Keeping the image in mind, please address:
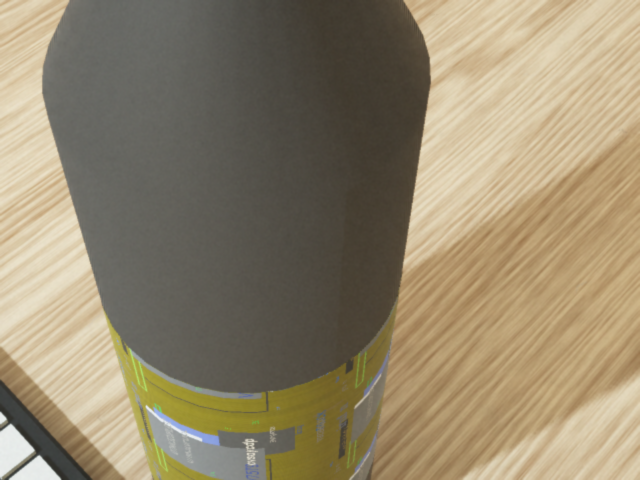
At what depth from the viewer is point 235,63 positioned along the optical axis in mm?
194

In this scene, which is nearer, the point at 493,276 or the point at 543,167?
the point at 493,276

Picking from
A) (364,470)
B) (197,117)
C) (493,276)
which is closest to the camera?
(197,117)

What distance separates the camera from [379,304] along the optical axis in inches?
10.59

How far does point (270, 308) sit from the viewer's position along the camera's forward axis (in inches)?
9.37

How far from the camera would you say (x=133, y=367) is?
0.945 feet

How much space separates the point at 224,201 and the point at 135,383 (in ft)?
0.361

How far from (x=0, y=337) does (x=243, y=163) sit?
0.951ft

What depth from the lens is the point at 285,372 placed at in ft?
0.869

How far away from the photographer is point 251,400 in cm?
27.4

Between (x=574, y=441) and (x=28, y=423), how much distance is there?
22.7cm

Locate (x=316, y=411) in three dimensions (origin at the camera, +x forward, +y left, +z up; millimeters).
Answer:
(290, 1, -48)

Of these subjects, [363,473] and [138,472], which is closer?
[363,473]

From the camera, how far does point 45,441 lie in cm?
41.3

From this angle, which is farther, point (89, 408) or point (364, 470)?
point (89, 408)

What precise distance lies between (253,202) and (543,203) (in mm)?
324

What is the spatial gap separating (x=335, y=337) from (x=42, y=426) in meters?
0.203

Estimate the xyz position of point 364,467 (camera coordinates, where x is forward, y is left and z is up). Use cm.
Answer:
(36.5, -1.6, -8.1)

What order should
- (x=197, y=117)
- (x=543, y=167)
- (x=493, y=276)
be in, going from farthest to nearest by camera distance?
(x=543, y=167), (x=493, y=276), (x=197, y=117)

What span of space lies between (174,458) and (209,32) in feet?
0.568

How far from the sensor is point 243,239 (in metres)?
0.214

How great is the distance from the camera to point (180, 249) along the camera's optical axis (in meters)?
0.220

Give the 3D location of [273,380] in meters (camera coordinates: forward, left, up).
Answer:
(0.267, 0.012, -0.037)
